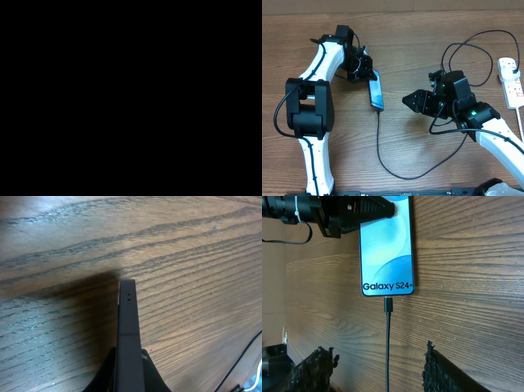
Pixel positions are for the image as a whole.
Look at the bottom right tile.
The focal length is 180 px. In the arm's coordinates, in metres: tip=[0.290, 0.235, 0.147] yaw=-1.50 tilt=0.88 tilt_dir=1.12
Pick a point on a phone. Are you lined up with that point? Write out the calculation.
Phone: at (386, 245)
Spot straight below the gripper: (480, 320)
Offset right in the image ~ -0.107 m
Offset up in the image ~ 0.097 m
Image right, in the arm's axes = (cos(yaw), sin(yaw)) = (cos(-1.50), sin(-1.50)) = (0.071, -0.997)
Image up, in the arm's axes = (-sin(yaw), cos(yaw)) = (0.997, 0.071)
Move = offset right * image right + offset up * image up = -0.107 * (0.071, -0.997) + 0.097 * (0.997, 0.071) = (0.089, 0.114) m
New position = tip + move = (0.290, 0.235) + (0.089, 0.114) = (0.379, 0.349) m
Distance to move = sqrt(0.089**2 + 0.114**2) = 0.145 m
Lined up (within 0.02 m)? 0.145 >= 0.02, so no
